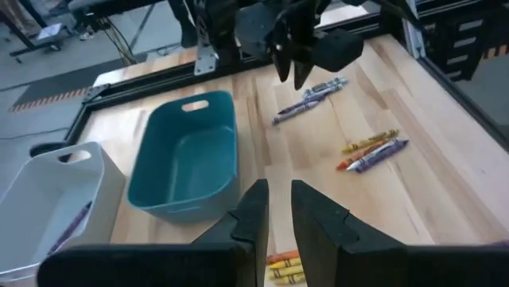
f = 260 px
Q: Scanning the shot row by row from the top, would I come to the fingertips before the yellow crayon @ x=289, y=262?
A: Yes.
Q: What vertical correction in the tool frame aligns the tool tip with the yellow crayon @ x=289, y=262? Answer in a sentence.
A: To bring the jaws onto the yellow crayon @ x=289, y=262 vertically in the wrist view, the gripper should travel 17.6 centimetres down.
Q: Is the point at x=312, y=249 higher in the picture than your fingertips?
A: No.
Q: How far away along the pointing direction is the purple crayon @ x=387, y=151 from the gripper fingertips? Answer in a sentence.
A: Along the gripper's pointing direction, the purple crayon @ x=387, y=151 lies ahead of the fingertips by 24.6 centimetres.
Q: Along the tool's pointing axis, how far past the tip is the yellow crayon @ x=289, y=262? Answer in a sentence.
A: Projected onto the approach axis, the distance from the fingertips to the yellow crayon @ x=289, y=262 comes to 14.0 centimetres.
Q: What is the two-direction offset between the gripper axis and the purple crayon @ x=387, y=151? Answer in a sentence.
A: It's 17.6 centimetres right and 7.8 centimetres down in the gripper's frame.
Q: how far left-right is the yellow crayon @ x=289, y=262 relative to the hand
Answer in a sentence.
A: Compared with the fingertips, the yellow crayon @ x=289, y=262 sits off to the side by 2.7 centimetres right.
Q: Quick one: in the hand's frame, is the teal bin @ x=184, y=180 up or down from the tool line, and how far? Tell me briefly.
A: Go 14.1 centimetres down.
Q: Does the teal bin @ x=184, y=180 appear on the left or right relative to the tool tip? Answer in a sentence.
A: From the hand's current position, the teal bin @ x=184, y=180 is to the left.
